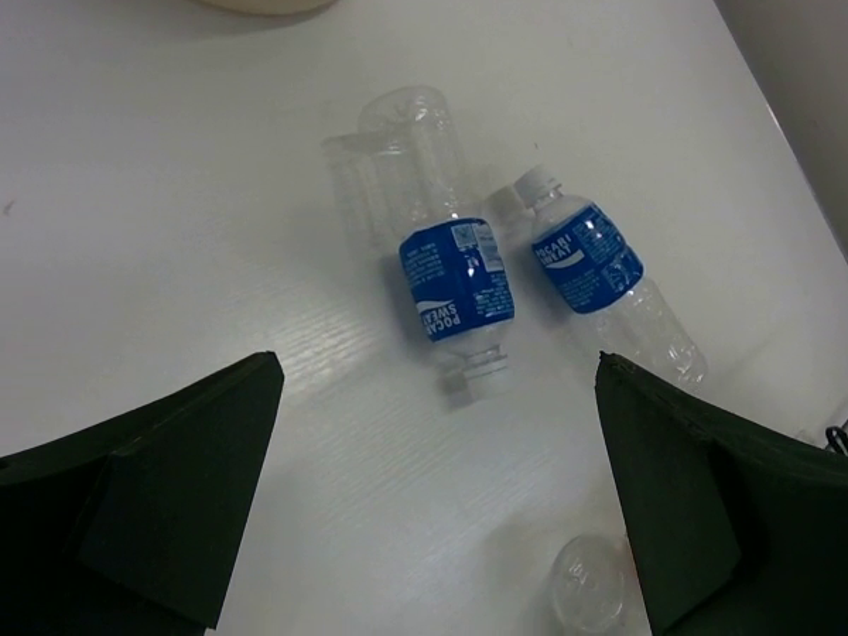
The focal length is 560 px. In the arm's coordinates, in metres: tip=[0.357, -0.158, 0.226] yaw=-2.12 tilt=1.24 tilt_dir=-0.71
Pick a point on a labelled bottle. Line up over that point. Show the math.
Labelled bottle: pixel (595, 269)
Going straight down, the gripper lands at: (295, 435)
Offset right in the image: about 0.197 m
Offset up in the image: about 0.121 m
Image right, in the arm's axes = (cos(yaw), sin(yaw)) = (cos(-2.12), sin(-2.12)) = (-0.522, -0.853)
Image up, in the arm's axes = (-sin(yaw), cos(yaw)) = (0.853, -0.522)
Move = offset right * image right + offset up * image up = 0.197 * (-0.522, -0.853) + 0.121 * (0.853, -0.522) = (0.000, -0.231) m
New position = tip + move = (0.357, -0.158) + (0.000, -0.231) = (0.357, -0.389) m
Distance to move = sqrt(0.000^2 + (-0.231)^2) = 0.231 m
Lined up before the move (within 0.02 m)? 0.231 >= 0.02, so no
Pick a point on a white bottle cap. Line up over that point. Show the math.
White bottle cap: pixel (534, 183)
Going straight down, the gripper lands at: (295, 435)
Offset right in the image: about 0.154 m
Offset up in the image: about 0.187 m
Image right, in the arm's axes = (cos(yaw), sin(yaw)) = (cos(-2.12), sin(-2.12)) = (-0.522, -0.853)
Image up, in the arm's axes = (-sin(yaw), cos(yaw)) = (0.853, -0.522)
Move = offset right * image right + offset up * image up = 0.154 * (-0.522, -0.853) + 0.187 * (0.853, -0.522) = (0.079, -0.229) m
New position = tip + move = (0.357, -0.158) + (0.079, -0.229) = (0.436, -0.387) m
Distance to move = sqrt(0.079^2 + (-0.229)^2) = 0.242 m
Lined up before the move (within 0.02 m)? 0.242 >= 0.02, so no
